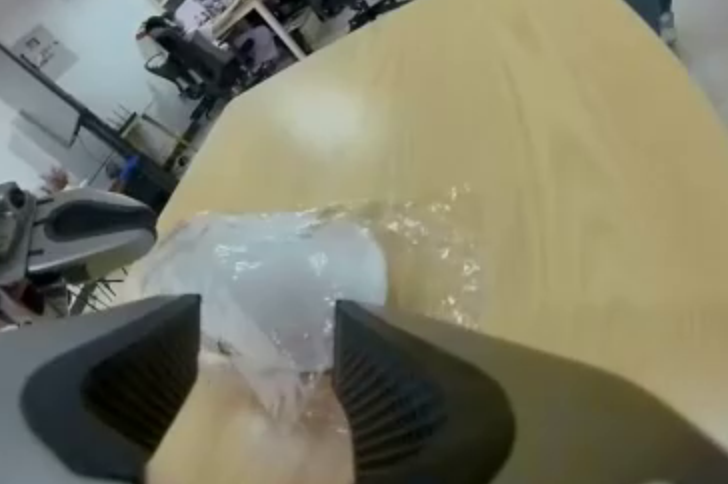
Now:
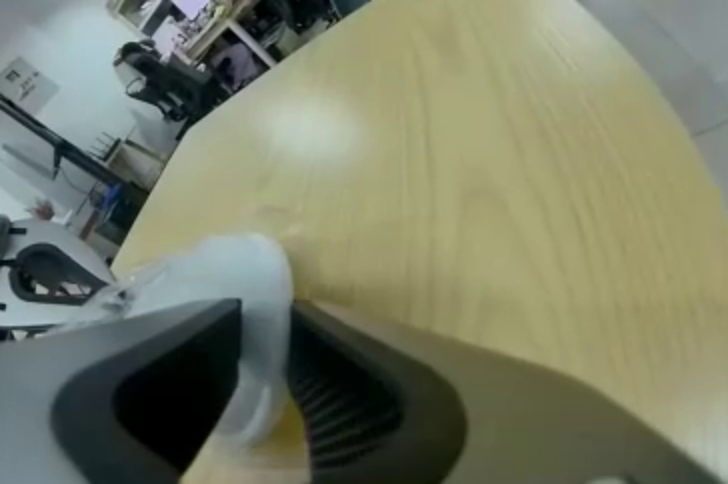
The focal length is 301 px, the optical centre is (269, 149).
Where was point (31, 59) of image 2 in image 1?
[51, 26]
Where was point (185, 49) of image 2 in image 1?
[208, 27]
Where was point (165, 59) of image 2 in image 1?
[188, 35]
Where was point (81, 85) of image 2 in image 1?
[99, 56]
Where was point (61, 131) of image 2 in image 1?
[82, 99]
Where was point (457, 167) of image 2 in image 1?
[543, 132]
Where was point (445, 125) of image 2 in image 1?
[528, 100]
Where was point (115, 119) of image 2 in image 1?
[132, 92]
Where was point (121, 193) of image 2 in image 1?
[137, 165]
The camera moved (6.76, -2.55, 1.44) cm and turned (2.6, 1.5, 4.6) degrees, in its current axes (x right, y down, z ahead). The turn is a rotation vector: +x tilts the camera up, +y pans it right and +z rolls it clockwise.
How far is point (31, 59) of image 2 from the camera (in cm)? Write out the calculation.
Match in image 1: (51, 26)
Lens distortion: too large to triangulate
Depth by eye ~ 273.7 cm
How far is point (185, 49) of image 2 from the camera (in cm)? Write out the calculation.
Match in image 1: (208, 27)
Lens distortion: small
Corrected for the turn = (208, 27) rotated by (-2.6, -1.5, -4.6) degrees = (192, 47)
Shift in x = 192 - 185 = 7 px, too small to triangulate
Depth by eye ~ 282.4 cm
